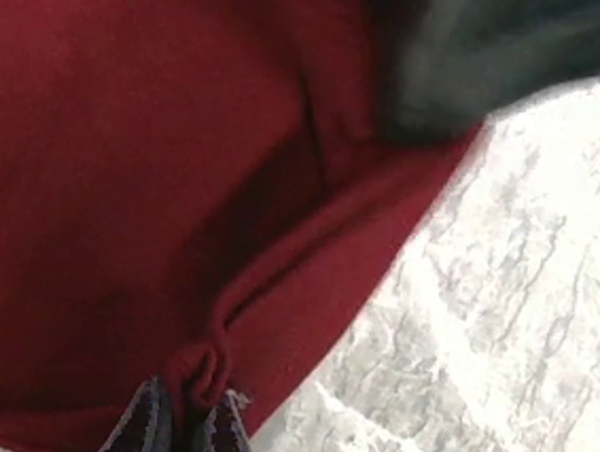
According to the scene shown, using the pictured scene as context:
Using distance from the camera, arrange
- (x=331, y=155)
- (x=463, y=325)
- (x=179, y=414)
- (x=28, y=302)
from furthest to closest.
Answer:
(x=463, y=325) > (x=331, y=155) > (x=28, y=302) > (x=179, y=414)

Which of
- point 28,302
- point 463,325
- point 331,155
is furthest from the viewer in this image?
point 463,325

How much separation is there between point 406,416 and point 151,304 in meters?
0.077

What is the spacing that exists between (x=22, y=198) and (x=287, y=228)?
0.052m

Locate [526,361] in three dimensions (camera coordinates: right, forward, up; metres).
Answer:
(0.059, 0.221, -0.036)

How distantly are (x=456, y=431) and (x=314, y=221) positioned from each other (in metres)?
0.084

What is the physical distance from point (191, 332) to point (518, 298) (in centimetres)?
9.9

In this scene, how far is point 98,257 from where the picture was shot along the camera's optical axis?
0.158 meters

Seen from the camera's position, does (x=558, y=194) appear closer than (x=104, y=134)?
No

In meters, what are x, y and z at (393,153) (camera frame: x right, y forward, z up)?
(0.017, 0.161, 0.013)

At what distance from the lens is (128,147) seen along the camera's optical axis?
162 mm

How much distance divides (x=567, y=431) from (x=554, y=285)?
0.131 ft

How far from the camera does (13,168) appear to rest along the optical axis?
151mm

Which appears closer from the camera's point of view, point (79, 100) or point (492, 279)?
point (79, 100)

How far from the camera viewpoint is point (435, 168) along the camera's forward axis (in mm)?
165

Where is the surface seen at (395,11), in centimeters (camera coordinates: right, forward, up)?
(1.3, 12.3, 3.0)

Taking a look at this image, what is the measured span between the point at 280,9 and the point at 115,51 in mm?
34

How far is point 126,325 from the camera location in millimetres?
158

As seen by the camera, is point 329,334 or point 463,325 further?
point 463,325

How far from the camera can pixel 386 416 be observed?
7.93 inches

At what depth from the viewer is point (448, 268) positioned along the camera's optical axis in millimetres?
212

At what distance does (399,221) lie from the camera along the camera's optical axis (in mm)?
161

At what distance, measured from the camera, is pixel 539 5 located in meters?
0.115
